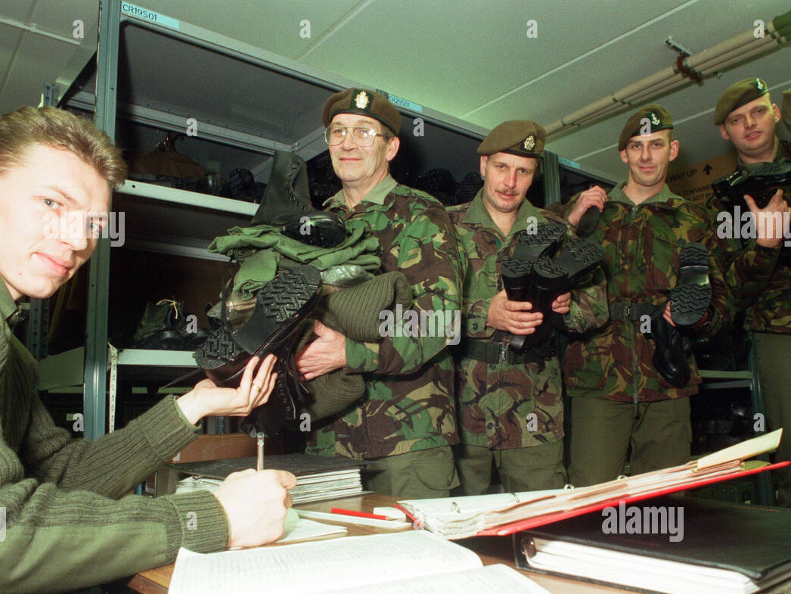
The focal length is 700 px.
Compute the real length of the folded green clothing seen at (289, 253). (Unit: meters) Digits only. 0.34
